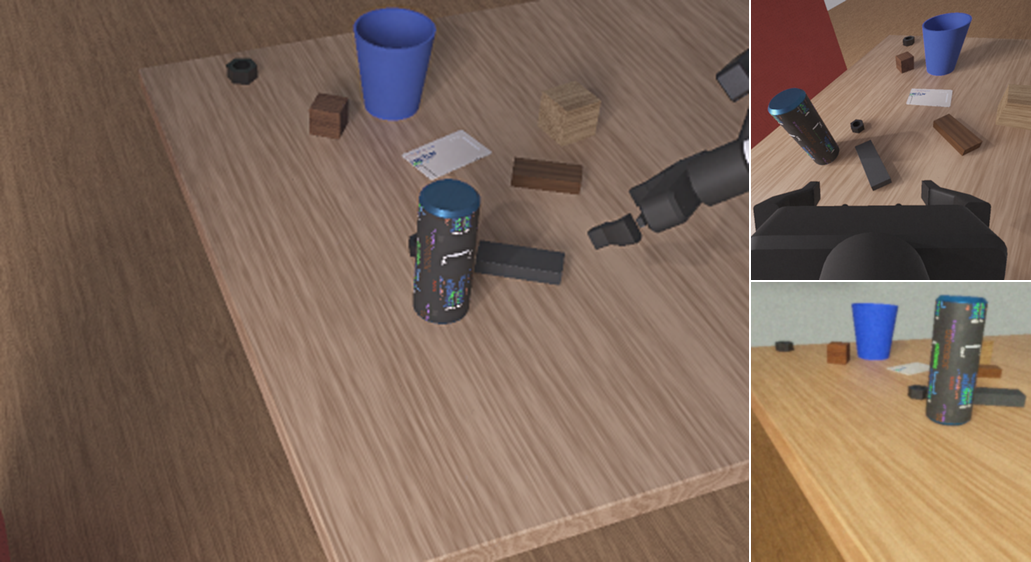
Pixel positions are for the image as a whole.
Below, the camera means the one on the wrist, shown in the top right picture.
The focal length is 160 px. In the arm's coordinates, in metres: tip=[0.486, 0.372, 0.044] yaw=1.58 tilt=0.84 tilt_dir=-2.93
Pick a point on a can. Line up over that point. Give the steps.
Can: pixel (804, 125)
Going straight down, the gripper lands at: (884, 214)
Gap right in the image ≈ -0.088 m
Gap up in the image ≈ 0.094 m
Image right, in the arm's axes = (cos(yaw), sin(yaw)) = (cos(1.58), sin(1.58)) = (-0.009, 1.000)
Image up, in the arm's axes = (-sin(yaw), cos(yaw)) = (-1.000, -0.009)
Move = gap right * image right + gap up * image up = -0.088 * (-0.009, 1.000) + 0.094 * (-1.000, -0.009) = (-0.093, -0.089) m
New position = tip + move = (0.486, 0.372) + (-0.093, -0.089) = (0.393, 0.283) m
Distance to move = sqrt((-0.093)^2 + (-0.089)^2) = 0.129 m
Lined up already (within 0.02 m)? 0.129 >= 0.02, so no
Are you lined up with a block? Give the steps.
Block: pixel (873, 166)
Going straight down, the gripper lands at: (884, 214)
Gap right in the image ≈ -0.011 m
Gap up in the image ≈ 0.069 m
Image right, in the arm's axes = (cos(yaw), sin(yaw)) = (cos(1.58), sin(1.58)) = (-0.009, 1.000)
Image up, in the arm's axes = (-sin(yaw), cos(yaw)) = (-1.000, -0.009)
Move = gap right * image right + gap up * image up = -0.011 * (-0.009, 1.000) + 0.069 * (-1.000, -0.009) = (-0.069, -0.012) m
New position = tip + move = (0.486, 0.372) + (-0.069, -0.012) = (0.417, 0.360) m
Distance to move = sqrt((-0.069)^2 + (-0.012)^2) = 0.070 m
Lined up (within 0.02 m)? 0.070 >= 0.02, so no
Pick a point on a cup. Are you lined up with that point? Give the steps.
Cup: pixel (944, 41)
Going straight down, the gripper lands at: (884, 214)
Gap right in the image ≈ 0.150 m
Gap up in the image ≈ 0.290 m
Image right, in the arm's axes = (cos(yaw), sin(yaw)) = (cos(1.58), sin(1.58)) = (-0.009, 1.000)
Image up, in the arm's axes = (-sin(yaw), cos(yaw)) = (-1.000, -0.009)
Move = gap right * image right + gap up * image up = 0.150 * (-0.009, 1.000) + 0.290 * (-1.000, -0.009) = (-0.291, 0.147) m
New position = tip + move = (0.486, 0.372) + (-0.291, 0.147) = (0.195, 0.519) m
Distance to move = sqrt((-0.291)^2 + 0.147^2) = 0.326 m
Lined up (within 0.02 m)? 0.326 >= 0.02, so no
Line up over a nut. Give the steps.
Nut: pixel (856, 123)
Going straight down, the gripper lands at: (884, 214)
Gap right in the image ≈ -0.045 m
Gap up in the image ≈ 0.178 m
Image right, in the arm's axes = (cos(yaw), sin(yaw)) = (cos(1.58), sin(1.58)) = (-0.009, 1.000)
Image up, in the arm's axes = (-sin(yaw), cos(yaw)) = (-1.000, -0.009)
Move = gap right * image right + gap up * image up = -0.045 * (-0.009, 1.000) + 0.178 * (-1.000, -0.009) = (-0.178, -0.047) m
New position = tip + move = (0.486, 0.372) + (-0.178, -0.047) = (0.308, 0.325) m
Distance to move = sqrt((-0.178)^2 + (-0.047)^2) = 0.184 m
Lined up already (within 0.02 m)? 0.184 >= 0.02, so no
